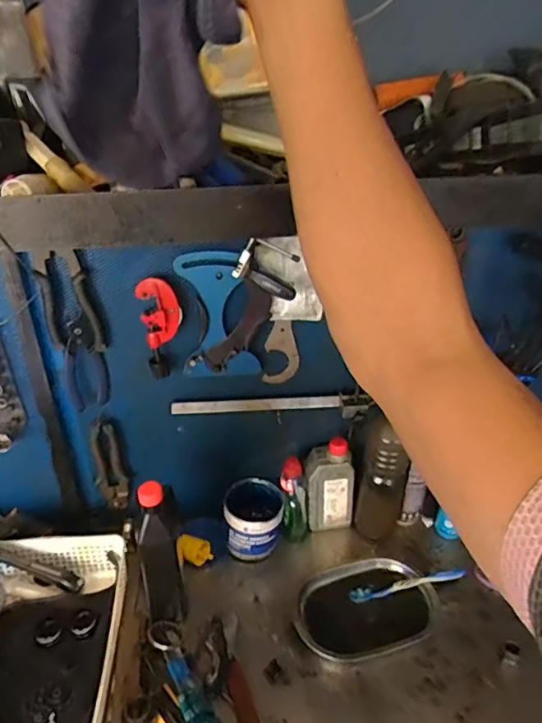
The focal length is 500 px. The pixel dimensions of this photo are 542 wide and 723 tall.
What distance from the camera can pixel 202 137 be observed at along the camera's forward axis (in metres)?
0.409

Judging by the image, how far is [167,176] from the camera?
17.33 inches

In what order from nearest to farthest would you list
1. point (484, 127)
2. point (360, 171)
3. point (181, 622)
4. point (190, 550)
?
point (360, 171) → point (484, 127) → point (181, 622) → point (190, 550)

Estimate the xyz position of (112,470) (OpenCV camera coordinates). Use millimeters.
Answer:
(-268, 183, 844)

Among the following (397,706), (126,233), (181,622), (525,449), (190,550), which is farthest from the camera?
(190,550)

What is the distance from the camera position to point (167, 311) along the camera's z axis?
0.713m

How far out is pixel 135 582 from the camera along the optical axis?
0.805 meters

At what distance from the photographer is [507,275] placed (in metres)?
0.766

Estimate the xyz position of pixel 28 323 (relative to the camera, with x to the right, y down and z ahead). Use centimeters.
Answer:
(-34.3, -5.4, 70.7)

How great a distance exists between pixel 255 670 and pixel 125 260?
59.2 centimetres

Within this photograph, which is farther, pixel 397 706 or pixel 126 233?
pixel 397 706

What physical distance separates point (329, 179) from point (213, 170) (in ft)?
0.674

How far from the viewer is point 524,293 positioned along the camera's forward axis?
0.757 meters

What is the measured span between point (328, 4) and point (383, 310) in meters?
0.183

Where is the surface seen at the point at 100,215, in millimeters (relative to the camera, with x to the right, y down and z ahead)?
(-153, -131, 450)

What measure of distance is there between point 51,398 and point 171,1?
0.595m

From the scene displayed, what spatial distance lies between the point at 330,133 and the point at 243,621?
703 mm

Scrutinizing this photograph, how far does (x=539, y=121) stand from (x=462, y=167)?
0.093 m

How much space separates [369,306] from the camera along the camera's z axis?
1.023ft

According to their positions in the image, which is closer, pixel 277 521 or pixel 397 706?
pixel 397 706

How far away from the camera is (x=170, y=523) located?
0.685 m

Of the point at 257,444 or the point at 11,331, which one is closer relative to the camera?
the point at 11,331

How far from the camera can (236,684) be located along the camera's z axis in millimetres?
662
